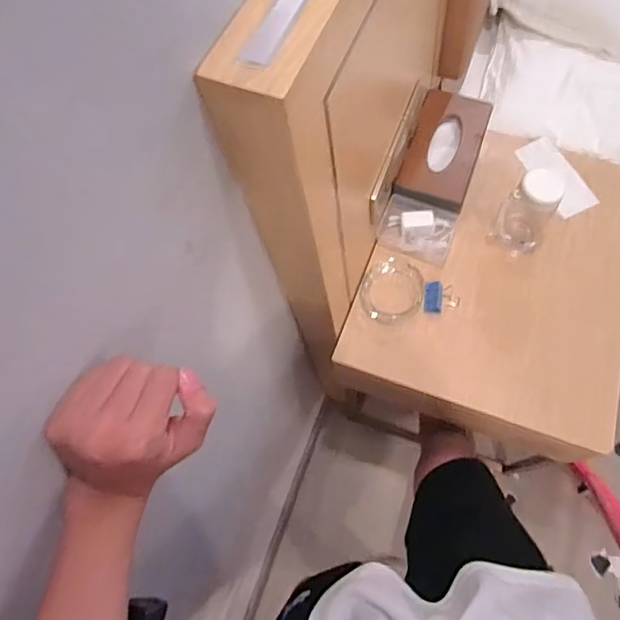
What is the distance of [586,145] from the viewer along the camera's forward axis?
3.044 ft

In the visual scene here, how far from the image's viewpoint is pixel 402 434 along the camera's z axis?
131.8 centimetres

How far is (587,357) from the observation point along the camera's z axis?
0.768m

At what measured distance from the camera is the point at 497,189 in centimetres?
88.8

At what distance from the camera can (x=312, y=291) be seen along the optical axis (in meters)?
0.646

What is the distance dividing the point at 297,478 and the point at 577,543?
69.9cm

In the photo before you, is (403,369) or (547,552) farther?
(547,552)

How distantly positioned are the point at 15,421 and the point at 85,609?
0.128 m

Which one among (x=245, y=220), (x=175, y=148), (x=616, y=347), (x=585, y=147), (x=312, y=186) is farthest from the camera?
(x=585, y=147)

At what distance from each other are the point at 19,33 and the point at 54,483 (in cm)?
41.3

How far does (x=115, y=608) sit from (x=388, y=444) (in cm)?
102.0

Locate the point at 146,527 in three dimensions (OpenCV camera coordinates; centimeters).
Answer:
(-17.0, 23.0, 62.4)

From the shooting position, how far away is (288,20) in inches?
14.40

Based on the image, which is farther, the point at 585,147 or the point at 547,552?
the point at 547,552

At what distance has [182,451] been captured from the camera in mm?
365

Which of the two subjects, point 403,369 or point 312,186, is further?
point 403,369

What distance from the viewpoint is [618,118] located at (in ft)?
3.059

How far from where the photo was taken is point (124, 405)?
1.144ft

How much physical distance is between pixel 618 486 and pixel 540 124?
0.954 metres

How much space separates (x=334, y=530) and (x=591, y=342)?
822 mm

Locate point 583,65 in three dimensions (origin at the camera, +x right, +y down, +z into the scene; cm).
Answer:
(58.8, -52.3, 95.5)

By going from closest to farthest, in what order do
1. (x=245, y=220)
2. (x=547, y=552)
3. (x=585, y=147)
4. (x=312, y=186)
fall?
1. (x=312, y=186)
2. (x=245, y=220)
3. (x=585, y=147)
4. (x=547, y=552)

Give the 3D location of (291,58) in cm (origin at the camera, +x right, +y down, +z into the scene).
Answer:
(-1.3, -18.3, 35.1)
